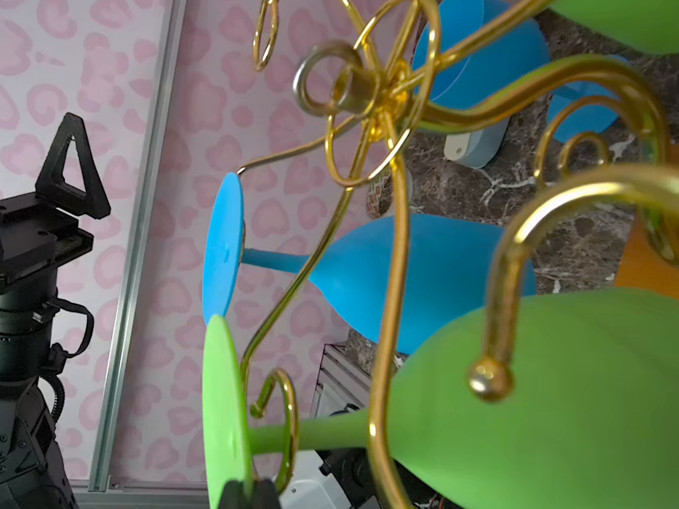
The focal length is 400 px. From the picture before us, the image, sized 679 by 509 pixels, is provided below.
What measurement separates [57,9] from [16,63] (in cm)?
9.6

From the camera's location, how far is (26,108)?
20.56 inches

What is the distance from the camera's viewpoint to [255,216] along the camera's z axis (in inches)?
27.86

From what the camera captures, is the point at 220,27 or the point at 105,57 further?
the point at 220,27

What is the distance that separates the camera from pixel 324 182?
75.9 centimetres

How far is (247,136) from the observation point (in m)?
0.68

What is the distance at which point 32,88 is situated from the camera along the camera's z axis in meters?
0.52

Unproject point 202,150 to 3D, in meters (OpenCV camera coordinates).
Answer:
(-0.232, -0.163, 0.651)

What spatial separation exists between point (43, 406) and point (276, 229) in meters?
0.47

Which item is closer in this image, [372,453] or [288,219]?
[372,453]

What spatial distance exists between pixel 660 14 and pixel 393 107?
0.425ft

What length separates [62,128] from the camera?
0.927 ft

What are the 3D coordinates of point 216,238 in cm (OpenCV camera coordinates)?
(-7.5, -0.9, 23.4)

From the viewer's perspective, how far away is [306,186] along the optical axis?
2.440 ft

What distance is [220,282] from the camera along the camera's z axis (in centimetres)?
21.1

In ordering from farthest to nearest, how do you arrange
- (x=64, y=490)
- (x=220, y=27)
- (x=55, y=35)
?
(x=220, y=27) → (x=55, y=35) → (x=64, y=490)

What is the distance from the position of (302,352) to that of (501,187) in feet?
1.45

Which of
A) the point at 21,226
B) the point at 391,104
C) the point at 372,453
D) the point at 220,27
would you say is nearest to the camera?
the point at 372,453

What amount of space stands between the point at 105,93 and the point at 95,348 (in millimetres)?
388

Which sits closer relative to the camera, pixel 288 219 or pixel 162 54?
pixel 162 54

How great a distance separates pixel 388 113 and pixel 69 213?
30.8 cm

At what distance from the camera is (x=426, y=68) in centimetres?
12.7

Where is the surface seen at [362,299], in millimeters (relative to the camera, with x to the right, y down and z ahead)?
(10, 23, 221)
